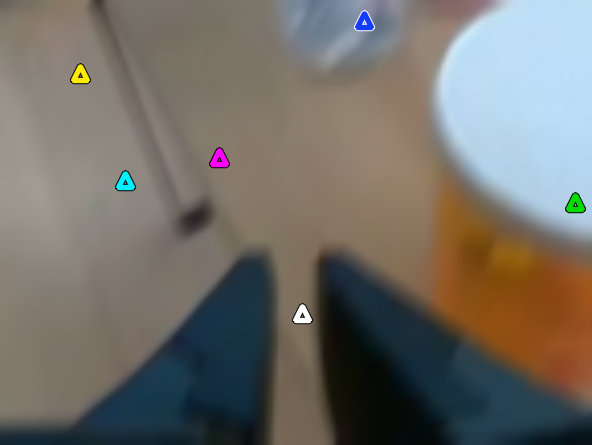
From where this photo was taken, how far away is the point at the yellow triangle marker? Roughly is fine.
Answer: Around 397 millimetres.
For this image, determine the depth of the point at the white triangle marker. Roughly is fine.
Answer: Around 151 millimetres.
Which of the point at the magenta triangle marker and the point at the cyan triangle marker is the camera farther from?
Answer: The point at the cyan triangle marker.
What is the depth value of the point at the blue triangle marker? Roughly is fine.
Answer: Around 175 millimetres.
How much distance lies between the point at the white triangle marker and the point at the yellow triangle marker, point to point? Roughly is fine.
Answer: Around 298 millimetres.
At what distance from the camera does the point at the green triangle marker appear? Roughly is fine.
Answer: Around 85 millimetres.
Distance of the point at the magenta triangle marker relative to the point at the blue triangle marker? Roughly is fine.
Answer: Around 51 millimetres.
